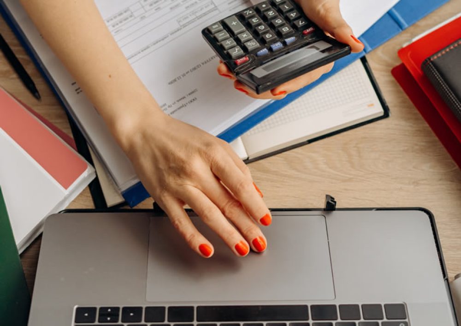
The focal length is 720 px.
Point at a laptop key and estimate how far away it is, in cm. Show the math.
Pixel: (252, 313)
Endpoints: (197, 313), (308, 312)
Size in the image = sqrt((308 - 197)^2 + (313 - 312)^2) = 111 px
Real size ≈ 9.3 cm
Depth = focal length * real size / size in the image = 720 * 9.3 / 111 = 60.3 cm
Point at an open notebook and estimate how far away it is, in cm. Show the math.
Pixel: (317, 114)
Endpoints: (237, 153), (376, 85)
Size in the image = sqrt((376 - 237)^2 + (153 - 85)^2) = 155 px
Real size ≈ 14.9 cm
Depth = focal length * real size / size in the image = 720 * 14.9 / 155 = 69.2 cm
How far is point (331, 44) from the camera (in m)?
0.632
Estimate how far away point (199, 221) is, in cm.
64.6
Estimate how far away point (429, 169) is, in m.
0.684
